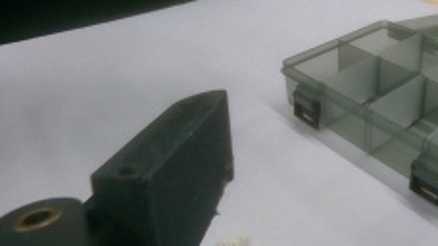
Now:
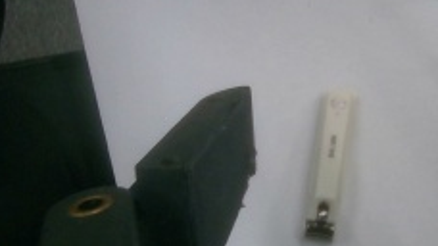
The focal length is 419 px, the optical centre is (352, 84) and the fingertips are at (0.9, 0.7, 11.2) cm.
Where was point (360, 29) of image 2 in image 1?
[246, 182]
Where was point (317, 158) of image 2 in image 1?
out of view
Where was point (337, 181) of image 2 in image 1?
out of view
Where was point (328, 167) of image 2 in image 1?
out of view
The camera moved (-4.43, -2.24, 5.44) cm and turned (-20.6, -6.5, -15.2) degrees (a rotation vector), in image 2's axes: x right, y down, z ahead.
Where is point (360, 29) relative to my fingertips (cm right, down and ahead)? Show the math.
Same point in image 1: (246, 182)
Lens distortion: small
With the camera's turn undone = (246, 182) rotated by (20.6, 6.5, 15.2) degrees = (294, 6)
Disparity in x = 294 - 360 = -66 px
Pixels from centre = 294 - 352 = -58 px
Depth = (focal length * move right - pixels from centre * move ahead) / disparity = (419 * (-4.43) - (-58) * 5.44) / (-66) = (-1856.17 - (-315.52)) / (-66) = -1540.65 / (-66) = 23.3 cm
Right of the camera = (x - centre x) * depth / focal length = (360 - 352) * 23.3 / 419 = 0.4 cm
Down from the camera = (y - centre y) * depth / focal length = (29 - 84) * 23.3 / 419 = -3.1 cm
From the fingertips = (right, down, depth) - fingertips = (0.4, -3.1, 23.3) - (0.9, 0.7, 11.2) = (-0.5, -3.8, 12.1) cm
If I closed now, would that point be between the fingertips? no
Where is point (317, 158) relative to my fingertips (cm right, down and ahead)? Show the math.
Same point in image 1: out of view, so can't triangulate
Depth by eye ≈ 17.6 cm
Right of the camera = (x - centre x) * depth / focal length = (317 - 352) * 17.6 / 419 = -1.5 cm
Down from the camera = (y - centre y) * depth / focal length = (158 - 84) * 17.6 / 419 = 3.1 cm
From the fingertips = (right, down, depth) - fingertips = (-1.5, 3.1, 17.6) - (0.9, 0.7, 11.2) = (-2.4, 2.4, 6.4) cm
If I closed now, would that point be between the fingertips? no
